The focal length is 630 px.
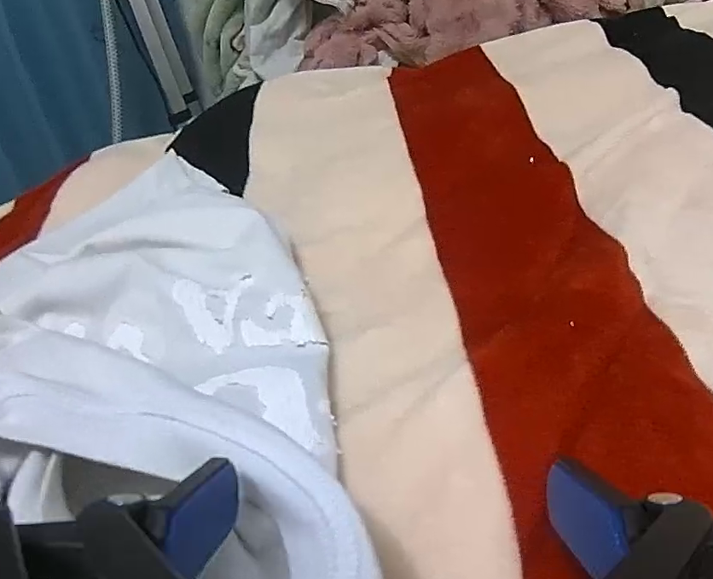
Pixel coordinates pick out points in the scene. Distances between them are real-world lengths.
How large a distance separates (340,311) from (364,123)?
0.709 ft

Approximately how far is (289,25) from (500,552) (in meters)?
1.104

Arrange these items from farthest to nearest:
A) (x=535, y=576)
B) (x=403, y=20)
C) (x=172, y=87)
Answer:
(x=172, y=87)
(x=403, y=20)
(x=535, y=576)

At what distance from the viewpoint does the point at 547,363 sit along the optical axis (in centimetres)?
23.6

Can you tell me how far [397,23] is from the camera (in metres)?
1.054

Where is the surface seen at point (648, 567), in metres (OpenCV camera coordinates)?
(0.037, 0.035, 0.069)

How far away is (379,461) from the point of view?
21.1 cm

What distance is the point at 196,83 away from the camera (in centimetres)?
134.9

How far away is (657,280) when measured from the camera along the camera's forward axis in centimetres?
26.5

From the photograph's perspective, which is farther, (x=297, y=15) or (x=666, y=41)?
(x=297, y=15)

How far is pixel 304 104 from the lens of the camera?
1.651 feet

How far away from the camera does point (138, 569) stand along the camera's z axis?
0.073 metres

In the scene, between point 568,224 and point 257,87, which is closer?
point 568,224

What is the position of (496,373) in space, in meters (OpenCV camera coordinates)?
(0.054, 0.032, 0.237)

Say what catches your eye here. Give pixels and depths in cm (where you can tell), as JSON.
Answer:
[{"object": "metal stand", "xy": [144, 14], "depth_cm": 121.3}, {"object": "white T-shirt", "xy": [179, 344]}]

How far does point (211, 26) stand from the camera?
49.86 inches

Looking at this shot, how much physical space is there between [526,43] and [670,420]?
427mm

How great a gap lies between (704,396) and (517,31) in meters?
0.863
